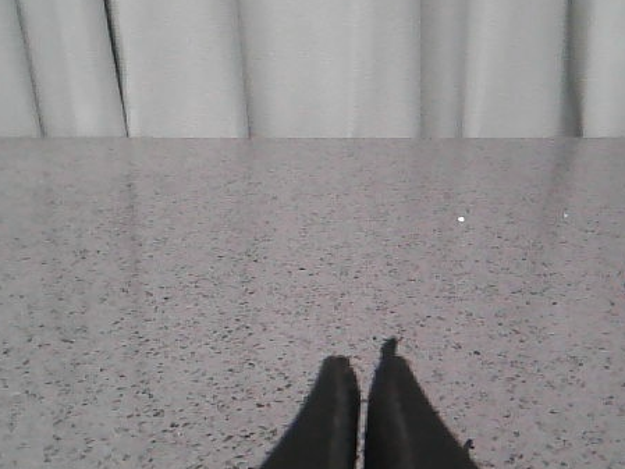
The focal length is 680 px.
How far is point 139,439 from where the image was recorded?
0.254 meters

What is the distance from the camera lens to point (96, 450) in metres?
0.250

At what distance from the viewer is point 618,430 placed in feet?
0.820

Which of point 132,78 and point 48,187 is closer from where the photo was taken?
point 48,187

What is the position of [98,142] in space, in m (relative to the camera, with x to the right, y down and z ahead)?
(-0.184, -0.080, 0.608)

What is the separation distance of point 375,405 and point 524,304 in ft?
0.854

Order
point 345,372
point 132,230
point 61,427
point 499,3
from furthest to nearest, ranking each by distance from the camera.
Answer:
point 499,3 → point 132,230 → point 61,427 → point 345,372

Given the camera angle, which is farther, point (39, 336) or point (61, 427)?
point (39, 336)

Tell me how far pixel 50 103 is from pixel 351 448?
0.593 meters

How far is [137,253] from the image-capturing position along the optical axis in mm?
399

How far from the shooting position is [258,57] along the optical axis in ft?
2.053

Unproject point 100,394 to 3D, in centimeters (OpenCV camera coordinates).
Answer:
(-8.2, 6.2, 27.9)

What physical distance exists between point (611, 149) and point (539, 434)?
40.6 cm

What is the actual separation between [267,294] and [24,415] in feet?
0.404

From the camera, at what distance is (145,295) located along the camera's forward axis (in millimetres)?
352

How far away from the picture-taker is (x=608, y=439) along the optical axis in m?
0.245

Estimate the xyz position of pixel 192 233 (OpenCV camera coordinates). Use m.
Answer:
(-0.072, -0.001, 0.425)

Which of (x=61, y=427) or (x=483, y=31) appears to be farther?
(x=483, y=31)

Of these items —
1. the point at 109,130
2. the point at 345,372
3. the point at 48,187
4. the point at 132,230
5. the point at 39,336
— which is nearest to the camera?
the point at 345,372

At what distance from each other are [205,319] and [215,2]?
0.341m

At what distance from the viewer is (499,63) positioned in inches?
23.46

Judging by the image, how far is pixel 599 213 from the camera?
44.5cm

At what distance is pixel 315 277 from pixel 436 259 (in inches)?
2.81
